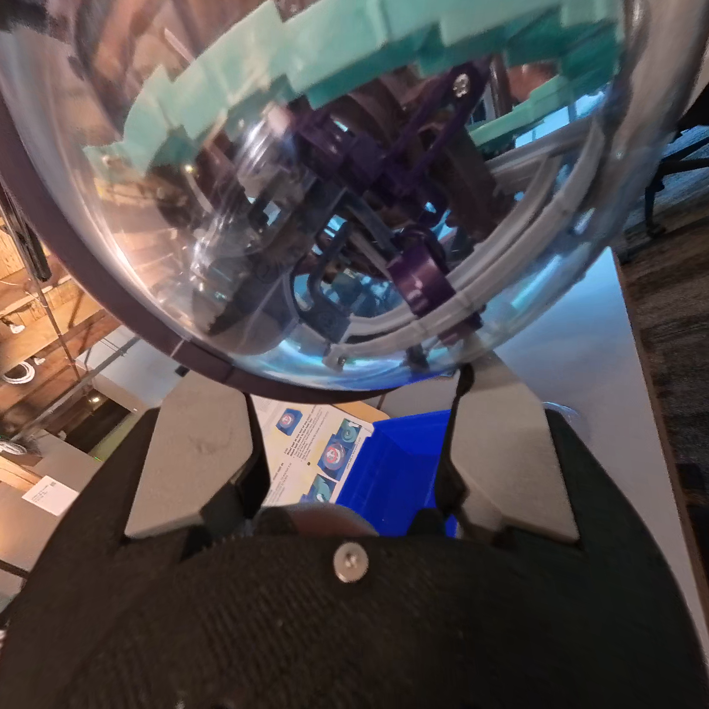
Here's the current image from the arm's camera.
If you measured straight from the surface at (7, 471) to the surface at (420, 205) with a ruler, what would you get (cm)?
Approximately 543.8 centimeters
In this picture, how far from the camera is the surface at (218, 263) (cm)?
Approximately 6.8 centimeters
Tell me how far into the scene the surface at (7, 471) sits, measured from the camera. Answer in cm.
Approximately 344.5 centimeters
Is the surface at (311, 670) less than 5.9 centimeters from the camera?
Yep
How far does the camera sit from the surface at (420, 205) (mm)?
Approximately 68 millimeters
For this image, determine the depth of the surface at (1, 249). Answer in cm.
Approximately 288.3 centimeters
